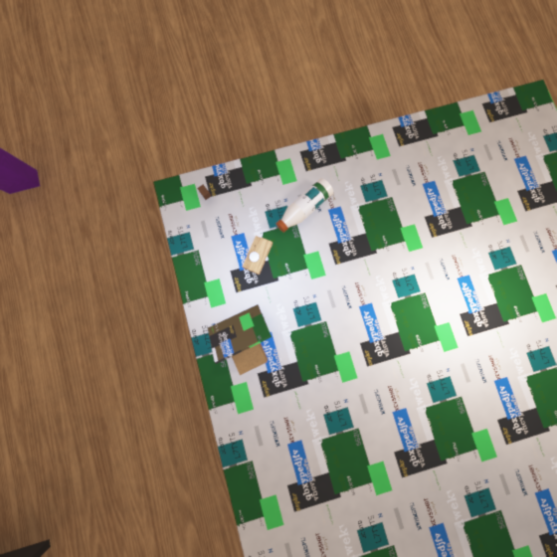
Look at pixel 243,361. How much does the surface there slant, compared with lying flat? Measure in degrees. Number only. 0
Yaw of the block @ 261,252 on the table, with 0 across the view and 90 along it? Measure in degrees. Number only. 67
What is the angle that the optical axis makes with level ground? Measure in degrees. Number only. 83
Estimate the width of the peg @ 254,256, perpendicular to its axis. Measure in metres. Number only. 0.02
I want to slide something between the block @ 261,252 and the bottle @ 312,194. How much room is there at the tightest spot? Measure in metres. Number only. 0.04
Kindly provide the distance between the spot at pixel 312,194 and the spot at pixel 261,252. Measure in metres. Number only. 0.19
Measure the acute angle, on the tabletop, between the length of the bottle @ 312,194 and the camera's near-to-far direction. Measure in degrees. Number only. 44
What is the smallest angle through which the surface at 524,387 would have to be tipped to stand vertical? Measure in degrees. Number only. 90
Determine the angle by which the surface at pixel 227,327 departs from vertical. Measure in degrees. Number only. 50
